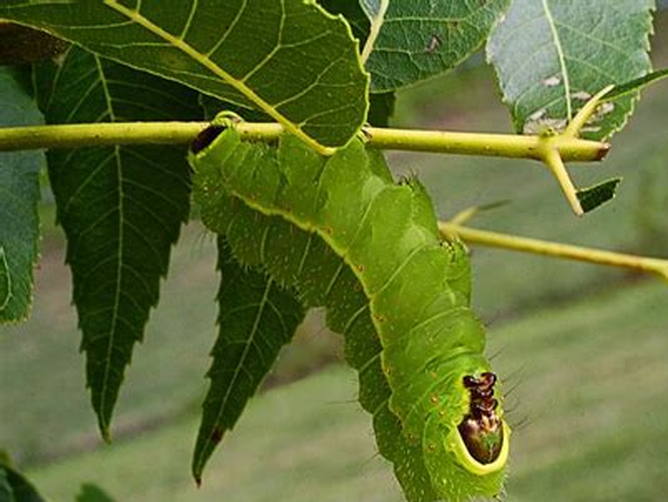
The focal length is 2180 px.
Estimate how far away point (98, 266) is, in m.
0.328
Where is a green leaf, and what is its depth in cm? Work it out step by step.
Position in the image: (115, 206)
Edge pixels: (105, 436), (108, 60)
Size in pixels = sqrt((108 - 105)^2 + (436 - 60)^2) = 376 px
Real size ≈ 5.6 cm
Depth = focal length * real size / size in pixels = 2180 * 5.6 / 376 = 32.5 cm
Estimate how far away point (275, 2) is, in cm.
23.9
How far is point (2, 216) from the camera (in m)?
0.291
